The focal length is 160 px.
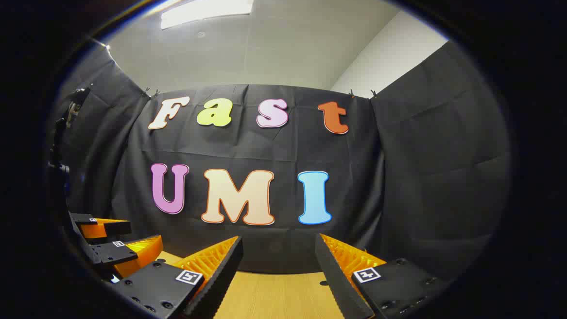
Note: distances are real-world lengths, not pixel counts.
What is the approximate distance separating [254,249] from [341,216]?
0.516 meters

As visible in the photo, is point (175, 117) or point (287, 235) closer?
point (287, 235)

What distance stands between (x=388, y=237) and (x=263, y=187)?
85.0cm

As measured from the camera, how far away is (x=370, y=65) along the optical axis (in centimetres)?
135.1

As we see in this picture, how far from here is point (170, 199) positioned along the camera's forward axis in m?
0.691

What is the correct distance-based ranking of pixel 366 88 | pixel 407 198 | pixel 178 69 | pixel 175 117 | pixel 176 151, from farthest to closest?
pixel 178 69 → pixel 366 88 → pixel 175 117 → pixel 176 151 → pixel 407 198

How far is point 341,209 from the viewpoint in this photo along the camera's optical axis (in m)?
0.780

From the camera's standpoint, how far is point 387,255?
0.610 m

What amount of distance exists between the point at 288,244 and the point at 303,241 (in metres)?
0.079

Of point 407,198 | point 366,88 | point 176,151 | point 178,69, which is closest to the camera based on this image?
point 407,198

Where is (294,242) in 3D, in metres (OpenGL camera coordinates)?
(0.061, -0.493, -0.703)

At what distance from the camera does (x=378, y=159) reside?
0.910 metres

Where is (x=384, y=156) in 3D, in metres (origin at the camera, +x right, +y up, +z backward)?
(0.689, 0.035, -0.904)

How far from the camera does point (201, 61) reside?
73.52 inches

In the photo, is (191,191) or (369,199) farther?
(369,199)

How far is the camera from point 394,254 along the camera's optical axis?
56.6 centimetres

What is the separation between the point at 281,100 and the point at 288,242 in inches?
40.35

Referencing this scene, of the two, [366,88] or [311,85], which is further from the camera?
[311,85]

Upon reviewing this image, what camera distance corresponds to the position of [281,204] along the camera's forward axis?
77.9 cm

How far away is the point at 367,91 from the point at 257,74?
187.1cm

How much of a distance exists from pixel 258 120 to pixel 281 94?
0.326 meters

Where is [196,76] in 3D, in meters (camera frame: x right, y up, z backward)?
(-1.645, 1.836, -2.219)

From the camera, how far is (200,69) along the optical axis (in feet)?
6.737
